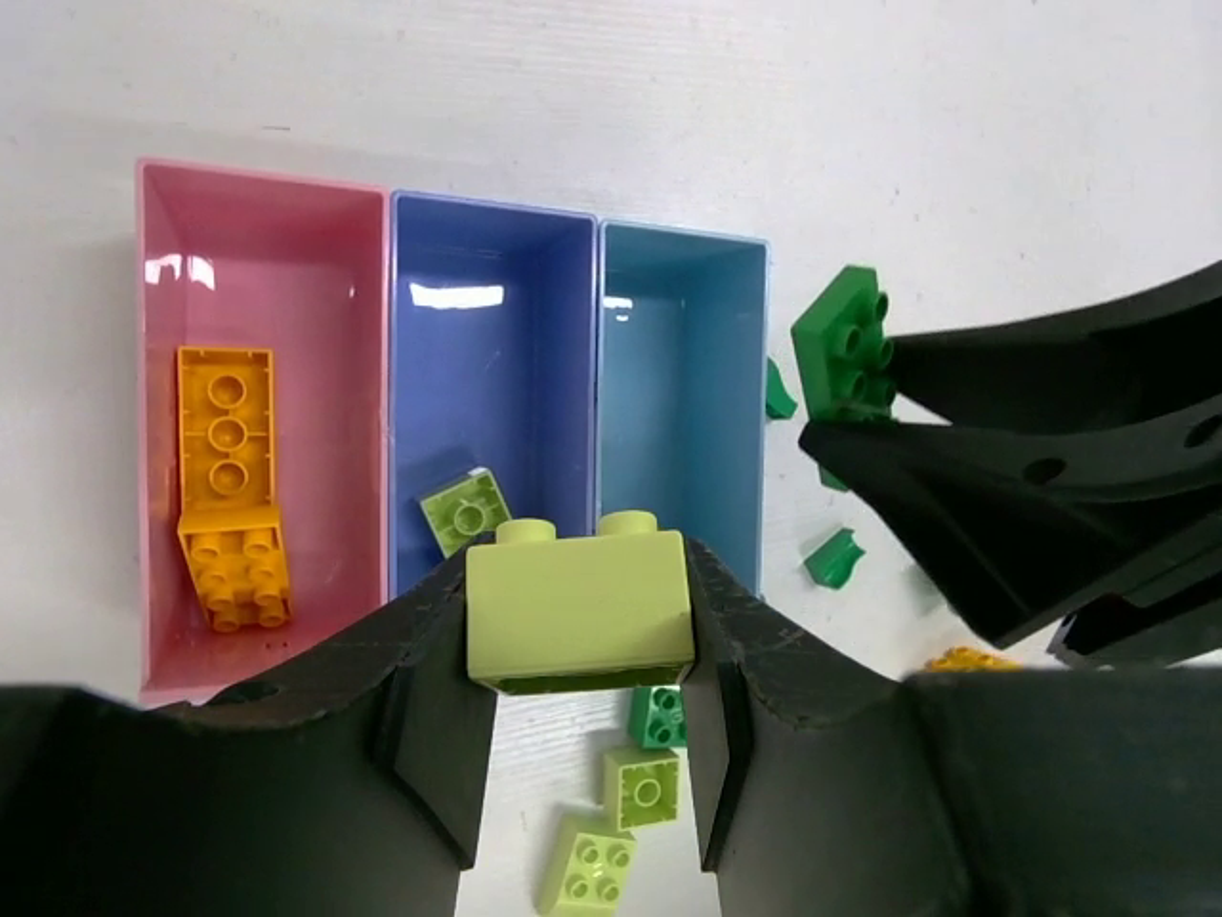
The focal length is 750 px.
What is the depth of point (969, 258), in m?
0.438
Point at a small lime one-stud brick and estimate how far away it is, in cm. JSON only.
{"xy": [592, 858], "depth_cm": 34.7}
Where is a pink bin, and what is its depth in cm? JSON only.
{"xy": [252, 258], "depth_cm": 29.4}
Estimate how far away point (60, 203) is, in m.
0.273
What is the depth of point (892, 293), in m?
0.417
